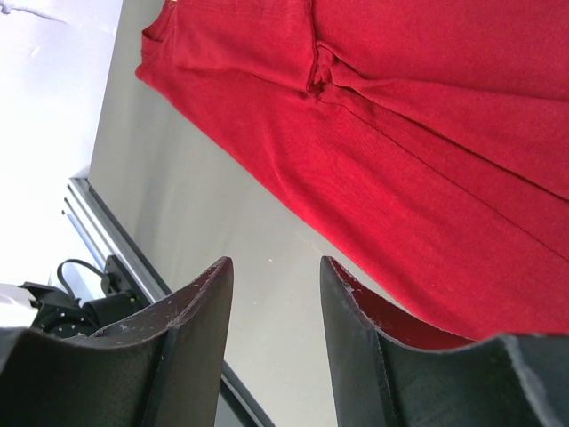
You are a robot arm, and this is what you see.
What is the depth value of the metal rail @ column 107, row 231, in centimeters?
Roughly 55.2 cm from the viewpoint.
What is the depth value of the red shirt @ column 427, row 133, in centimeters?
Roughly 23.3 cm from the viewpoint.
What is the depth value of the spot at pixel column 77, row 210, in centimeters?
Roughly 61.9 cm from the viewpoint.
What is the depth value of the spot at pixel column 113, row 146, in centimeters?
Roughly 52.6 cm from the viewpoint.
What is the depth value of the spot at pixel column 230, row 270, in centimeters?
Roughly 13.7 cm from the viewpoint.
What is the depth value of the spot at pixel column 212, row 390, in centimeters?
Roughly 10.5 cm from the viewpoint.
